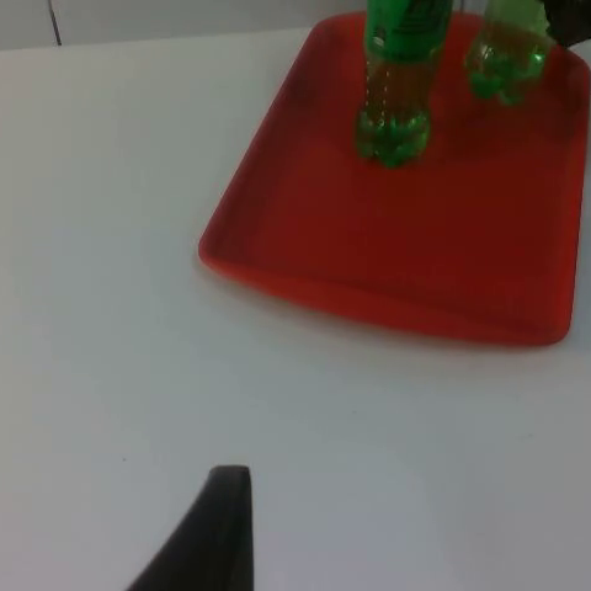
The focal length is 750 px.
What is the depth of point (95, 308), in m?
0.515
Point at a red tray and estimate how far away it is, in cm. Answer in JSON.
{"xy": [453, 243], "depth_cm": 55.1}
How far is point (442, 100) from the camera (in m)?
0.664
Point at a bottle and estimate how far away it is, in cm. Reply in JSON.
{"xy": [406, 30], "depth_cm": 51.1}
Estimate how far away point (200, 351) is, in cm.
49.2
